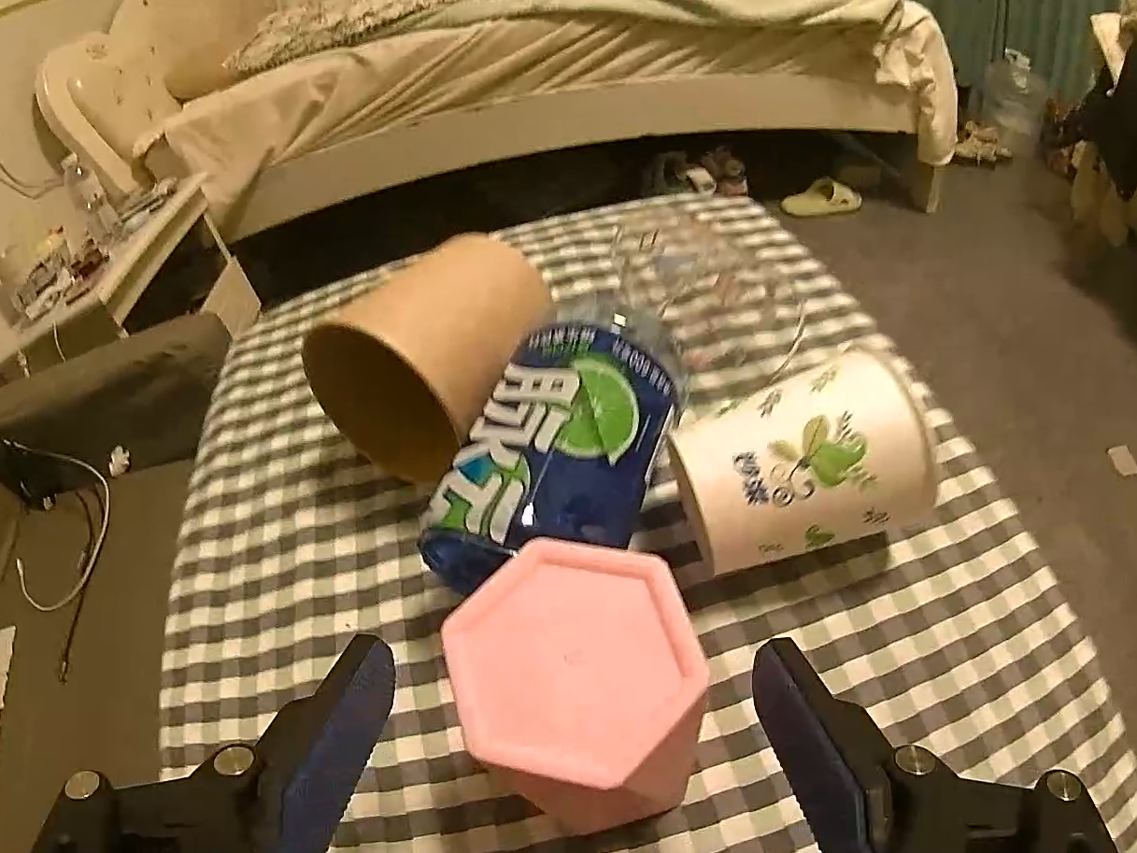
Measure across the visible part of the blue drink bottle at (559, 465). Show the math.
Actual span ≈ 6.0 cm
Edge pixels: (479, 418), (640, 512)
Span in the image = √((640 − 479)² + (512 − 418)²) = 186 px
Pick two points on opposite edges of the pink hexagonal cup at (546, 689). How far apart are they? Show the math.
Actual span ≈ 4.7 cm
Edge pixels: (457, 710), (704, 654)
Span in the image = √((704 − 457)² + (710 − 654)²) = 253 px
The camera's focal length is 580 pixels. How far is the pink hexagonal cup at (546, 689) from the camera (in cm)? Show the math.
Depth = focal length × actual span ÷ span in the image = 580 × 4.7 ÷ 253 = 10.8 cm
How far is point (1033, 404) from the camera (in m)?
0.848
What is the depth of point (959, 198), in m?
1.304
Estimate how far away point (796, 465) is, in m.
0.167
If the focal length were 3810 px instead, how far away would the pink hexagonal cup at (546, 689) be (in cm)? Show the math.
Depth = focal length × actual span ÷ span in the image = 3810 × 4.7 ÷ 253 = 70.8 cm
